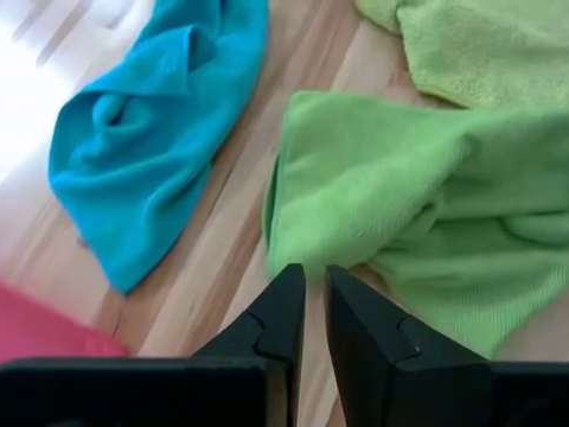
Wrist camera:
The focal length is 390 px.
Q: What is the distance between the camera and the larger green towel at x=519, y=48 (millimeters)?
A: Approximately 336 mm
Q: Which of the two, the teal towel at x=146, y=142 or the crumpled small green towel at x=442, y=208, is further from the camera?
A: The teal towel
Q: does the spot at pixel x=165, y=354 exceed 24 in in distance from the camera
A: No
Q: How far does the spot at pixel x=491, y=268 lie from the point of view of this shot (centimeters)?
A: Approximately 24.7 cm
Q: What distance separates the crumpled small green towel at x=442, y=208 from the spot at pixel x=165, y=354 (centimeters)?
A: Approximately 20.9 cm
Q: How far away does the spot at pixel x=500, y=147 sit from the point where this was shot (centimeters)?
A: Approximately 23.4 cm
